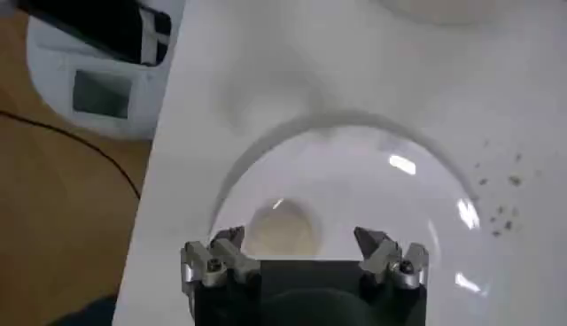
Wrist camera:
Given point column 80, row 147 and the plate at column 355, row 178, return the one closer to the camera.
The plate at column 355, row 178.
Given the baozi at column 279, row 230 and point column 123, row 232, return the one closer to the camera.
The baozi at column 279, row 230.
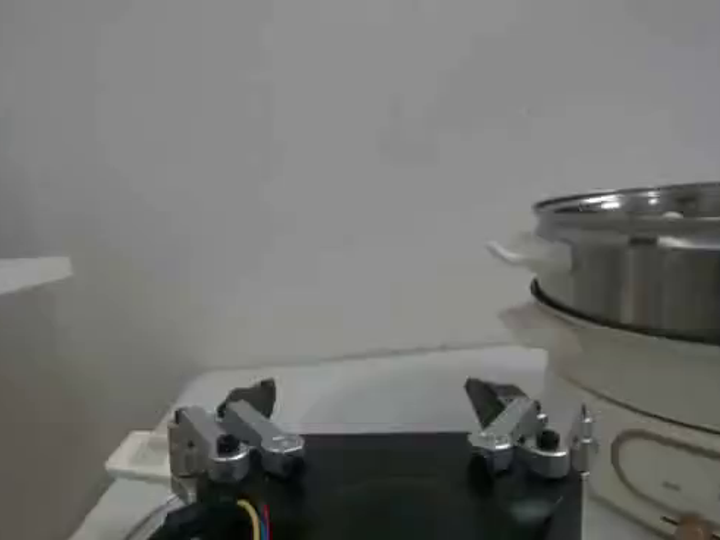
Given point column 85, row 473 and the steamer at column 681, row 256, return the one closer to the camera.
The steamer at column 681, row 256.
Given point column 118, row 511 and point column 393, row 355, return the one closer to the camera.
Point column 118, row 511.
